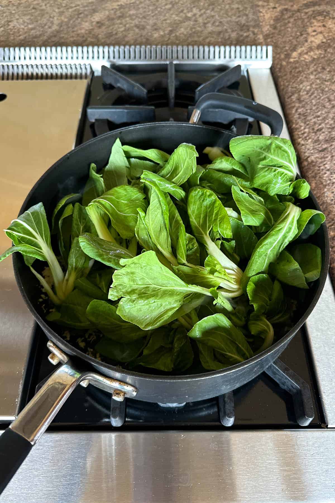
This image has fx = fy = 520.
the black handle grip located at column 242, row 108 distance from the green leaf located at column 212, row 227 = 16 centimeters.
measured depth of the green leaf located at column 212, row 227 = 52 centimeters.
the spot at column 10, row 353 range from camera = 55 centimeters.
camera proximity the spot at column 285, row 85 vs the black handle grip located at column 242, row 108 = The black handle grip located at column 242, row 108.
